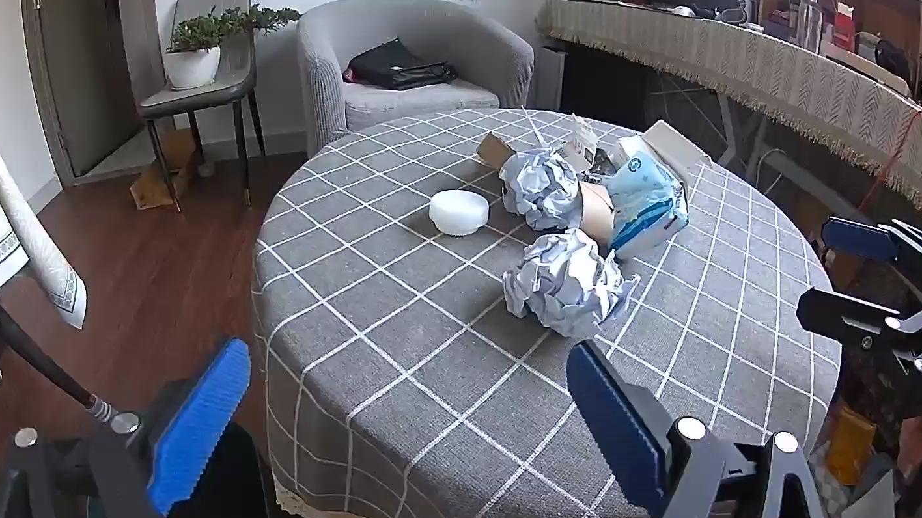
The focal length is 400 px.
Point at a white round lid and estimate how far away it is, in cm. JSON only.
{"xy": [459, 211], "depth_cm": 25.2}
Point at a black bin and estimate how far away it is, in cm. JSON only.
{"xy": [226, 513], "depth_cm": 48.2}
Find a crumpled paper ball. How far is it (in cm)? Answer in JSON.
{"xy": [565, 292], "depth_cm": 17.2}
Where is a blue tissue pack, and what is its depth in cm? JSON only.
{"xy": [646, 201], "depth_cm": 22.2}
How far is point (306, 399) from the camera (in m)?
0.167
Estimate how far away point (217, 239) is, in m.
1.192
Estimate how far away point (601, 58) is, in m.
1.425
